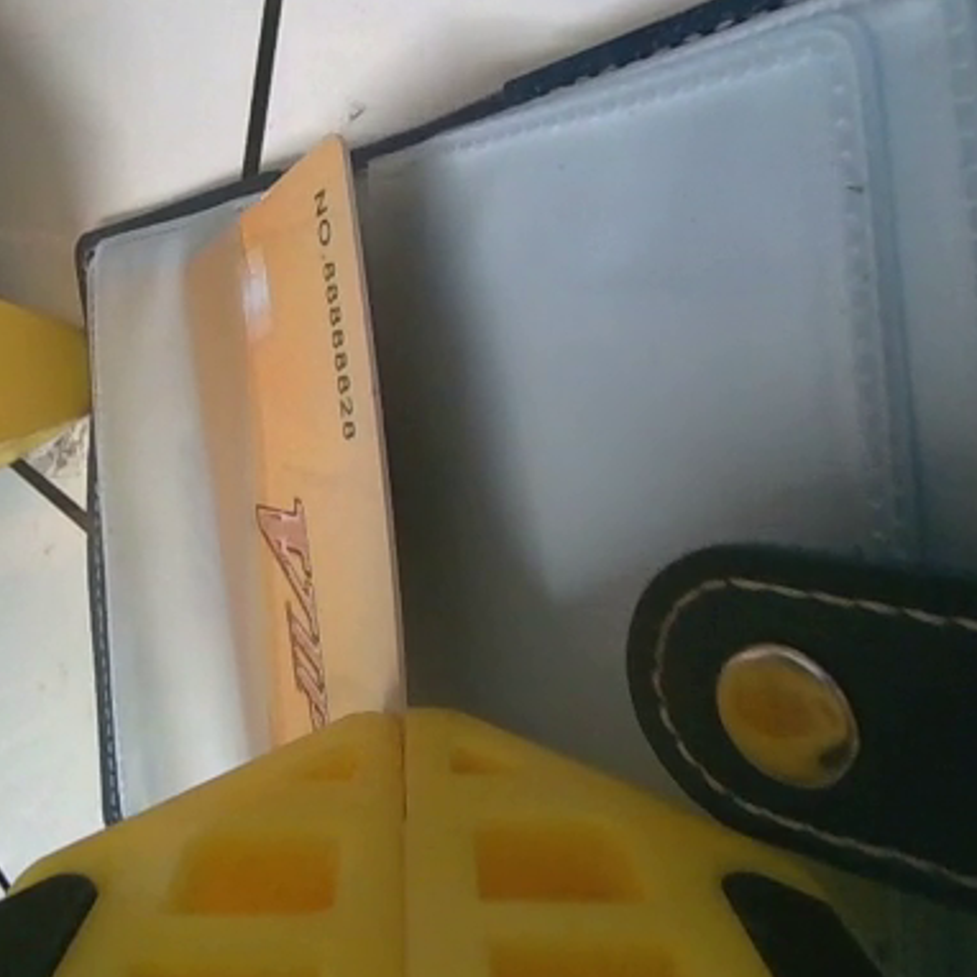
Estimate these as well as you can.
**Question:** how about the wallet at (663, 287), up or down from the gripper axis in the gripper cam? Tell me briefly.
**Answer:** Up, toward the wallet at (663, 287).

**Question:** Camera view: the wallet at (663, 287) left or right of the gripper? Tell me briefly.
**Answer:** It's right for the wallet at (663, 287).

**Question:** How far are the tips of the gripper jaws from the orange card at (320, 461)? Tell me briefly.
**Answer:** 30 mm from the fingertips.

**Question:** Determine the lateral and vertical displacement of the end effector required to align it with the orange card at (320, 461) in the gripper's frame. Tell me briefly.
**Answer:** Move 8 mm left and 21 mm up.

